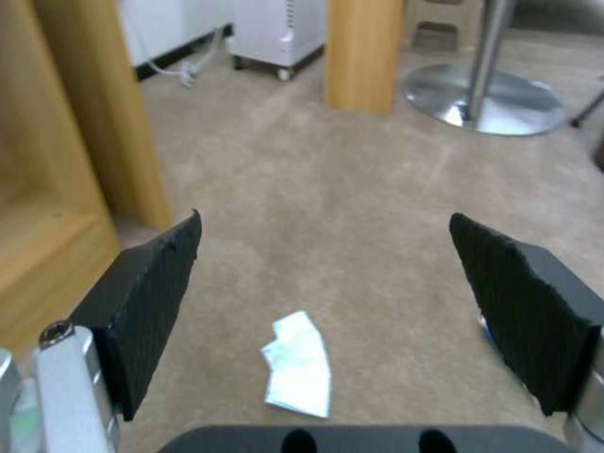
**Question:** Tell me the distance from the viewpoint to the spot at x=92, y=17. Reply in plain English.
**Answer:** Depth: 48.5 centimetres.

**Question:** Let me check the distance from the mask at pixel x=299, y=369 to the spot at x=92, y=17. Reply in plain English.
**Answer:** Just about 53.2 centimetres.

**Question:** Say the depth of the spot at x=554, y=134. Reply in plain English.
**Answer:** I'd say 98.1 centimetres.

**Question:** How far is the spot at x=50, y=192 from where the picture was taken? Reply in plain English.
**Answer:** Looks like 60.7 centimetres.

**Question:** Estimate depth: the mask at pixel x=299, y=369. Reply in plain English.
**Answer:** 46.2 centimetres, roughly.

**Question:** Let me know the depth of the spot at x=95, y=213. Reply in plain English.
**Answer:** Estimated at 57.5 centimetres.

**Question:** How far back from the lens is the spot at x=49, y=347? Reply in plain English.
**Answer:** Close to 6.6 centimetres.

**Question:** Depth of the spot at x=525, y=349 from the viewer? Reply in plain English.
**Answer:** That's 9.0 centimetres.

